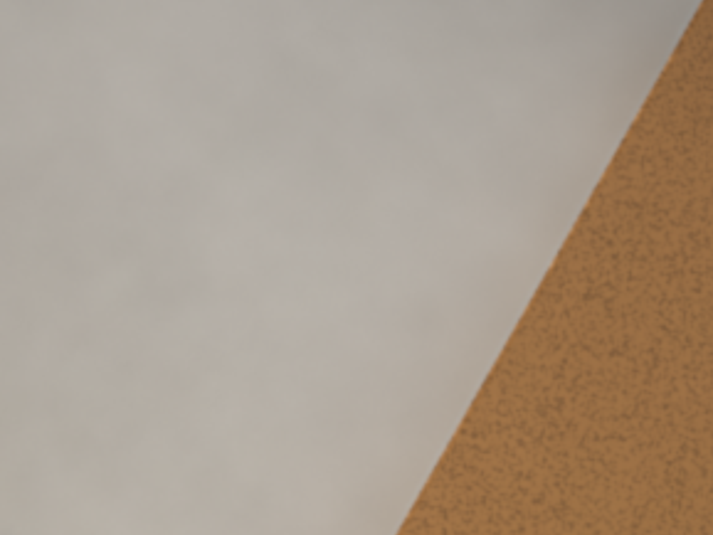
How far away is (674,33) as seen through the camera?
52.9 cm

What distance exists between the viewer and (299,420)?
18.24 inches

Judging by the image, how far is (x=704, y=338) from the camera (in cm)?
45.2

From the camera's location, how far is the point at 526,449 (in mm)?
434

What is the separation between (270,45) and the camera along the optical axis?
514mm

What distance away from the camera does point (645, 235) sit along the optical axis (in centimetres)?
46.4

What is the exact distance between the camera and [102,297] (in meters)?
0.47

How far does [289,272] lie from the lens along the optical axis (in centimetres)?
48.2
